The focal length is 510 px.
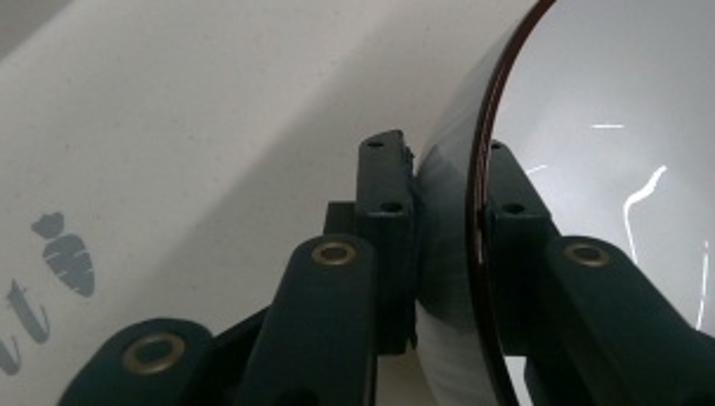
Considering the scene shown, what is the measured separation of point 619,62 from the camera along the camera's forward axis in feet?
0.408

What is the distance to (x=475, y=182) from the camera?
3.21 inches

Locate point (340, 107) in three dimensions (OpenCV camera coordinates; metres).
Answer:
(-0.004, -0.026, 0.141)

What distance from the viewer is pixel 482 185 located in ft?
0.270

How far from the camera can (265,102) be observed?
0.445 feet

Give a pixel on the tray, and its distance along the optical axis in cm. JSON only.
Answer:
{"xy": [187, 71], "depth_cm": 13.2}

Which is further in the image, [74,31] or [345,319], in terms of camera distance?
[74,31]

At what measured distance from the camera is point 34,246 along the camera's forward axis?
0.116 meters

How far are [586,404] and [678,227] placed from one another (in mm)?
113

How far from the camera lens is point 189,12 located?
136mm

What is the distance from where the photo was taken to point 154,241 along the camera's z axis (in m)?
0.122

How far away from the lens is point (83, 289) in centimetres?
11.6

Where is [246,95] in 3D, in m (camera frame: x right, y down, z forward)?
(-0.028, -0.028, 0.135)

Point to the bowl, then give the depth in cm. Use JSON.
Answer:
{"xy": [676, 154], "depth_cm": 13.9}

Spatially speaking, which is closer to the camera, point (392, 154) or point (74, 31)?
point (392, 154)

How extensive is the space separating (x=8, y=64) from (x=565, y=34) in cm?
12.9

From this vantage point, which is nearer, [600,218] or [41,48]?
[41,48]

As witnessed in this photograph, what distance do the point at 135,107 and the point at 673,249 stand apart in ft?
0.523

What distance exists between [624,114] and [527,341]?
0.288 ft
